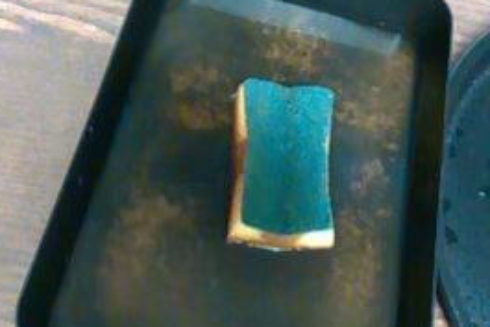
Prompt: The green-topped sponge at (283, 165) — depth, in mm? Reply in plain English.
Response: The depth of the green-topped sponge at (283, 165) is 316mm.

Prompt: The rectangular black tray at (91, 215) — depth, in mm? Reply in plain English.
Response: The depth of the rectangular black tray at (91, 215) is 313mm.

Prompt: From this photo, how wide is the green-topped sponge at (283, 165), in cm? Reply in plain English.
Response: The green-topped sponge at (283, 165) has a width of 5.1cm.

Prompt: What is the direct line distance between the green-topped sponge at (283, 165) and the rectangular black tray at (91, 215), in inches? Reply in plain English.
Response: The distance from the green-topped sponge at (283, 165) to the rectangular black tray at (91, 215) is 4.1in.

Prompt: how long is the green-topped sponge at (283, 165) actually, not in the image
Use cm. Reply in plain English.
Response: At full length, the green-topped sponge at (283, 165) measures close to 9.3cm.

